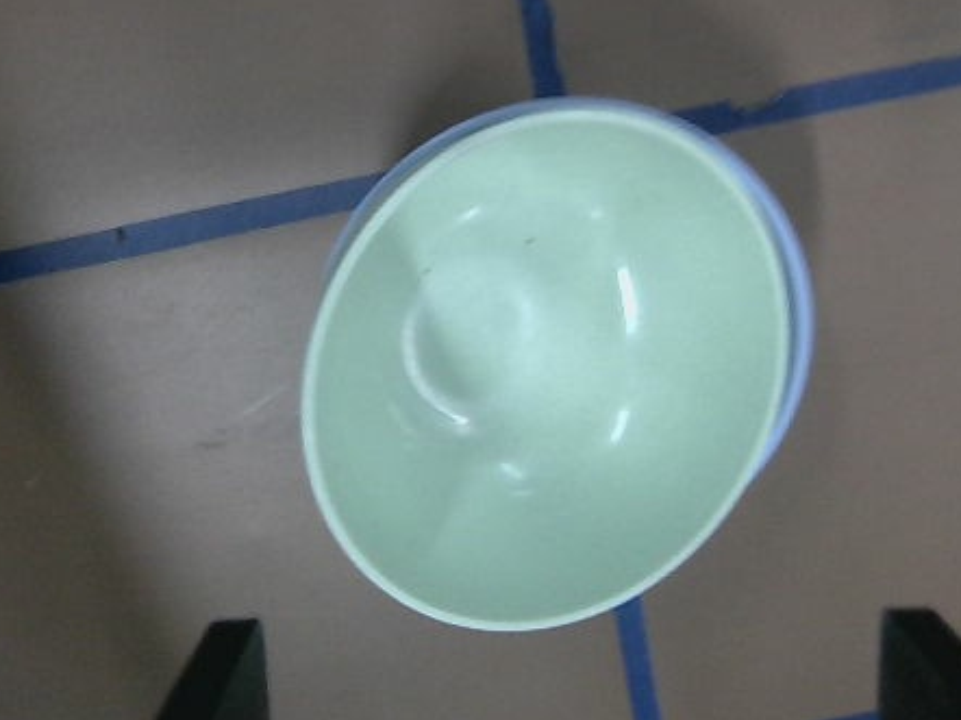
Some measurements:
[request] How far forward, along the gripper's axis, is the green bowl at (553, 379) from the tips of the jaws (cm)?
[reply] ~16.1 centimeters
